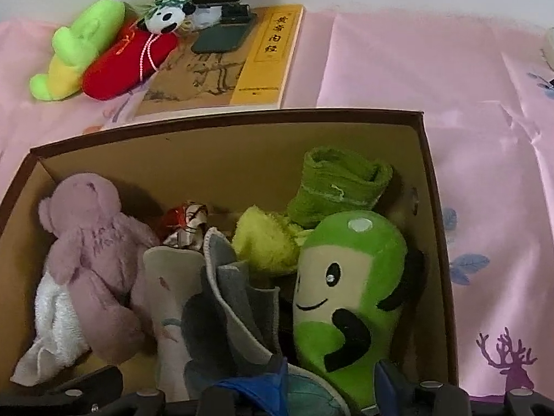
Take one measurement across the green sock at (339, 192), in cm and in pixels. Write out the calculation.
Physical size ≈ 5.6 cm
Opposite edges: (301, 180), (374, 204)
Size in the image = √((374 - 301)² + (204 - 180)²) = 77 px
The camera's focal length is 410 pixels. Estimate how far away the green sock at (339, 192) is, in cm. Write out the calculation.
Distance from the camera = focal length · physical size / size in the image = 410 · 5.6 / 77 = 29.8 cm
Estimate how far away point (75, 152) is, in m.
0.286
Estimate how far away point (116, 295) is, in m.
0.283
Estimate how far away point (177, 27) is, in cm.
47.2
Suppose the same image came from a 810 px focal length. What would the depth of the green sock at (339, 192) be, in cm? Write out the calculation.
Distance from the camera = focal length · physical size / size in the image = 810 · 5.6 / 77 = 58.9 cm
